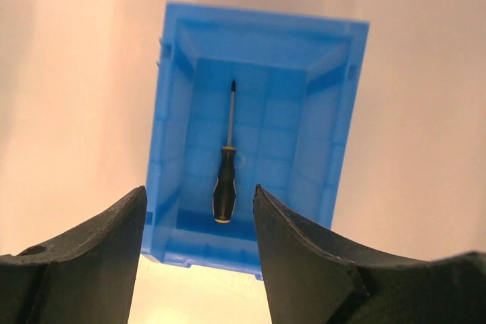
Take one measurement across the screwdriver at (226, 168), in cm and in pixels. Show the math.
Physical size ≈ 16.0 cm
Endpoints: (222, 223), (234, 80)
Apparent size = √((234 - 222)² + (223 - 80)²) = 144 px
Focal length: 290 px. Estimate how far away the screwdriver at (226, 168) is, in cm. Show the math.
Distance from the camera = focal length · physical size / apparent size = 290 · 16.0 / 144 = 32.2 cm
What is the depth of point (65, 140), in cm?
35.7
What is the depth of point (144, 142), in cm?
34.8
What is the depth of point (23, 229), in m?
0.38
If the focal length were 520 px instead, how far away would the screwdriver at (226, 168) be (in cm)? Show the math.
Distance from the camera = focal length · physical size / apparent size = 520 · 16.0 / 144 = 57.8 cm
